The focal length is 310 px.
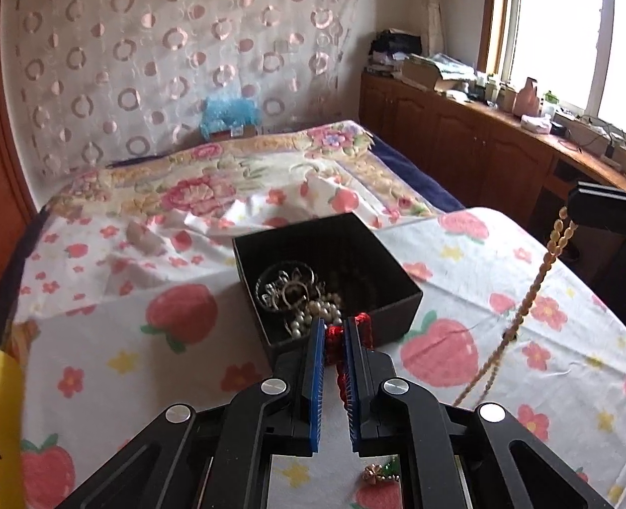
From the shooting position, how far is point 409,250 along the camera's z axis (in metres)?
0.362

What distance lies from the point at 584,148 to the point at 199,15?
2232 millimetres

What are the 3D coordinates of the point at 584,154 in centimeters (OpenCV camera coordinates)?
(118.5, -44.0, 91.4)

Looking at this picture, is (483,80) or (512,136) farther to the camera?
(483,80)

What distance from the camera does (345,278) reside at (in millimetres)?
309

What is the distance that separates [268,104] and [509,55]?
64.84 inches

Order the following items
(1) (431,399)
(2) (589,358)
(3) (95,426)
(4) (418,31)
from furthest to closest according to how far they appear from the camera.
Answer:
(4) (418,31), (2) (589,358), (3) (95,426), (1) (431,399)

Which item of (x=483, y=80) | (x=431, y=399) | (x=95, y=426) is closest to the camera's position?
(x=431, y=399)

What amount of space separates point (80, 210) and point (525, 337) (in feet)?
4.003

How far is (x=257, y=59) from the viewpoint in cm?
167.7

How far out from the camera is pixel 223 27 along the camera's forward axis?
1454mm

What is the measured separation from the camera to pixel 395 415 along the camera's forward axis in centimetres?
7.2

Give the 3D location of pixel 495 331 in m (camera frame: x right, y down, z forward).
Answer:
(0.183, 0.079, 0.267)

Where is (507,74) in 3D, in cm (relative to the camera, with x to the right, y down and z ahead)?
(123.2, -116.9, 145.0)

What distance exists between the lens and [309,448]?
0.068 meters

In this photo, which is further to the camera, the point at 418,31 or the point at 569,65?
the point at 418,31

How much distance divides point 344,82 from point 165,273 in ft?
6.408

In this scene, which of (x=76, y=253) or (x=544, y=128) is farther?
(x=544, y=128)

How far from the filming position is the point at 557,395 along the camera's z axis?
201mm

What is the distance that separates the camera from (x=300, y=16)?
1.544m

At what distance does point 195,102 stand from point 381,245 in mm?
1903

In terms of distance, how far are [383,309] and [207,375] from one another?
15.4cm

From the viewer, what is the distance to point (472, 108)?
4.149ft
